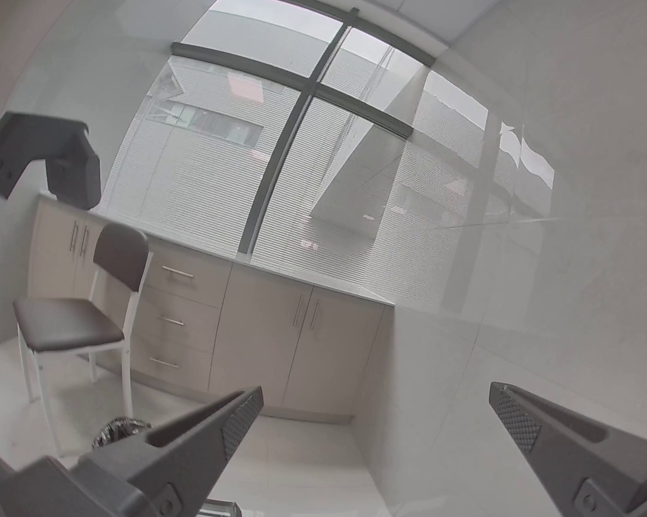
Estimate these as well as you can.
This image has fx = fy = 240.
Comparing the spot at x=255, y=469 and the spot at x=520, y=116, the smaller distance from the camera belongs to the spot at x=520, y=116.
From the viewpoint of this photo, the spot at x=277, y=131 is 154.0cm away.
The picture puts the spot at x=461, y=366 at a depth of 61.3cm.
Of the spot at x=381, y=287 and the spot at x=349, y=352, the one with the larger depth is the spot at x=381, y=287.
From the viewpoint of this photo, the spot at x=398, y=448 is 75.4cm away.
